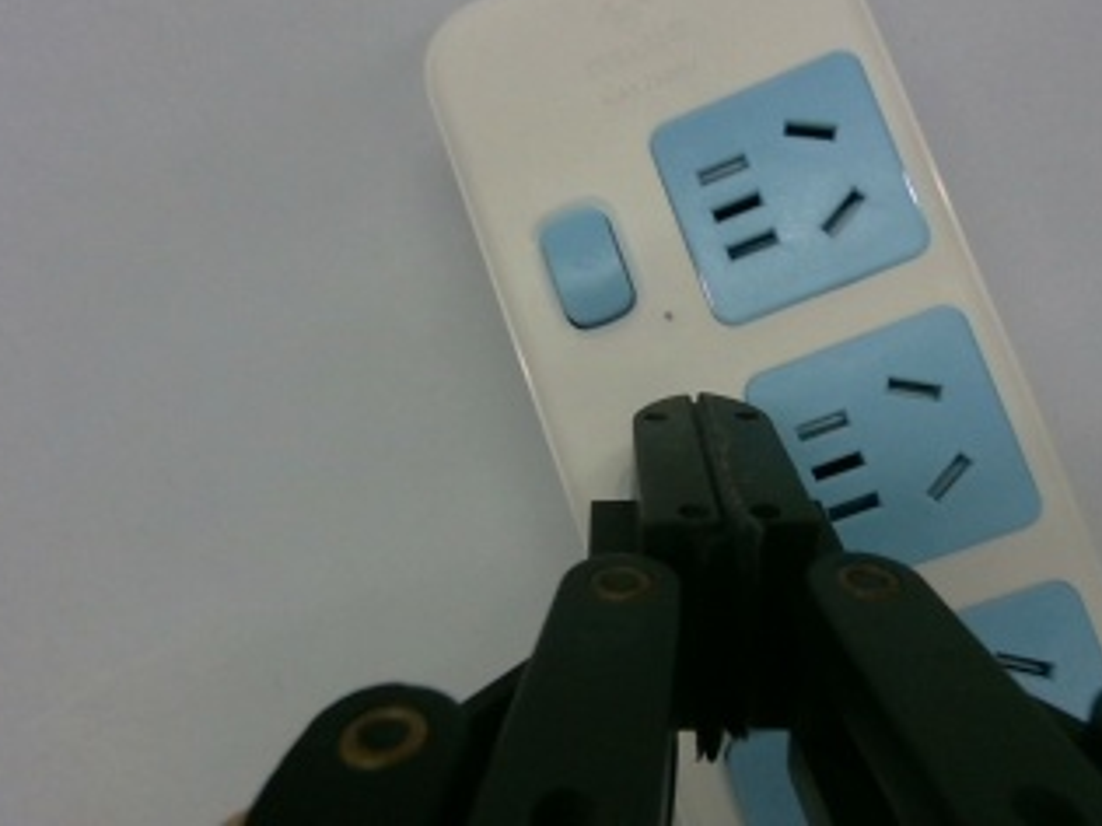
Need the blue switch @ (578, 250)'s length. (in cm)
1.9 cm

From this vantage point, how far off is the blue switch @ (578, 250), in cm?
11.9 cm

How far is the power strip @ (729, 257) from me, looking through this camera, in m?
0.116 m

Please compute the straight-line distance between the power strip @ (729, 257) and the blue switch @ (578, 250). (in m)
0.023 m

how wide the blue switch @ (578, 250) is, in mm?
11 mm

